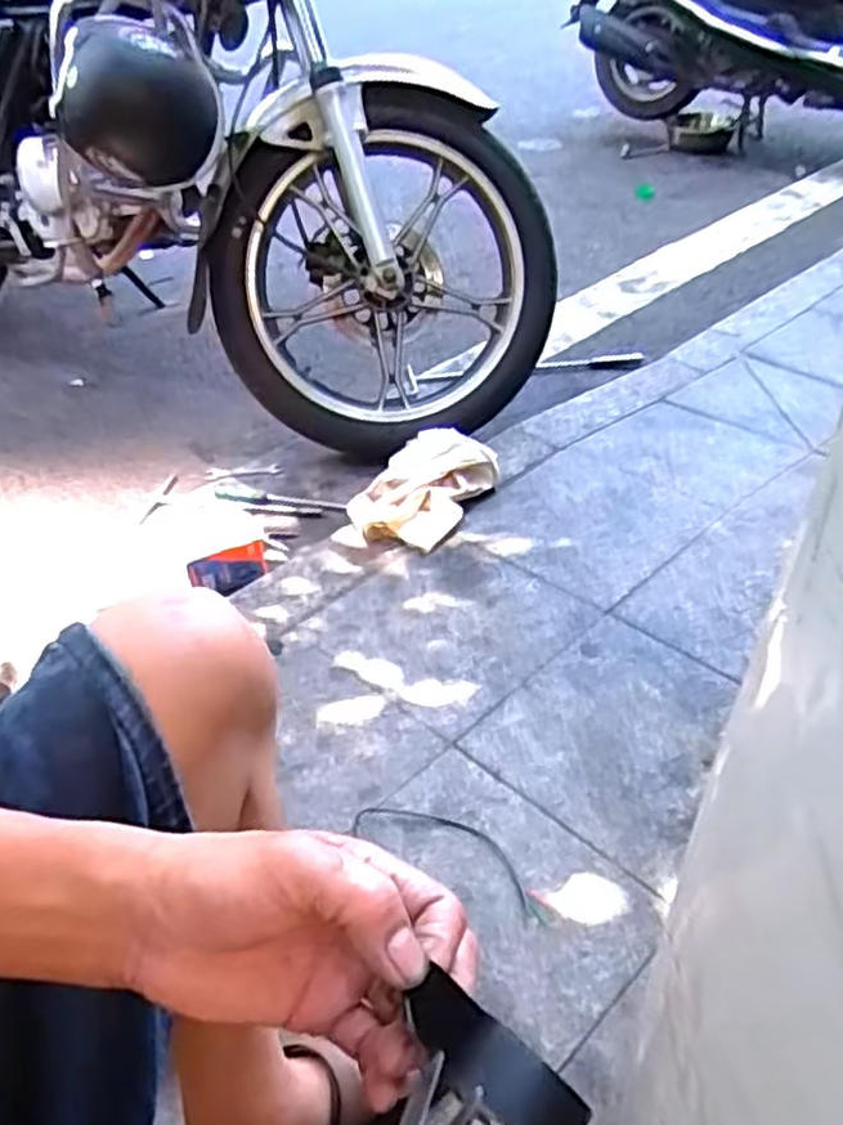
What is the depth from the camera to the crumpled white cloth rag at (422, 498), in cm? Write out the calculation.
Edge pixels: (470, 438), (367, 544)
Actual size parallel to the image plane ≈ 23.1 cm
Size in the image = sqrt((470 - 367)^2 + (544 - 438)^2) = 148 px
Focal length ≈ 870 px
Depth = focal length * actual size / size in the image = 870 * 23.1 / 148 = 135.8 cm
